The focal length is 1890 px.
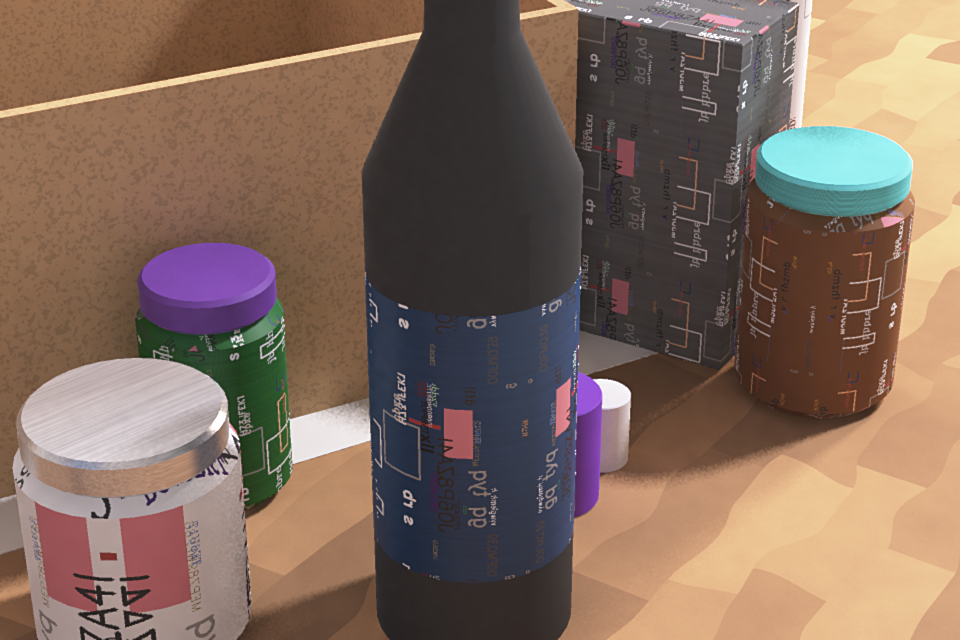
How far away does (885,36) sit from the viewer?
1288 millimetres

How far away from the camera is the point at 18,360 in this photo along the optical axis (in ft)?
2.550

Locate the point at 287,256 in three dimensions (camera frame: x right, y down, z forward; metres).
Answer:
(-0.083, -0.028, 0.818)

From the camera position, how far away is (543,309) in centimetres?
63.9

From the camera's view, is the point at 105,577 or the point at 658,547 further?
the point at 658,547

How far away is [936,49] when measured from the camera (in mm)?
1266

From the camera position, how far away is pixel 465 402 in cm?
64.7

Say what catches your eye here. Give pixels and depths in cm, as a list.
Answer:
- jar [132,505]: 65.6 cm

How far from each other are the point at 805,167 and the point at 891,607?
7.71 inches

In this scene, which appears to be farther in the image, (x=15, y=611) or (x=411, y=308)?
(x=15, y=611)

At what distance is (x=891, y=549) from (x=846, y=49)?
1.881 ft

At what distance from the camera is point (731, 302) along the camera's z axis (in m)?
0.884

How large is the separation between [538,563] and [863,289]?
0.723ft

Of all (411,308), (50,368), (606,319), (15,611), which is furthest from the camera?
(606,319)

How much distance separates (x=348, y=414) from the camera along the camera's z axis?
86.0 centimetres

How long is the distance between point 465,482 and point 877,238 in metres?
0.247

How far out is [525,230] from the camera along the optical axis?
24.42 inches

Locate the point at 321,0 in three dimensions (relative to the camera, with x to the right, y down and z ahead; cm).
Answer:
(-9.1, -18.3, 108.0)
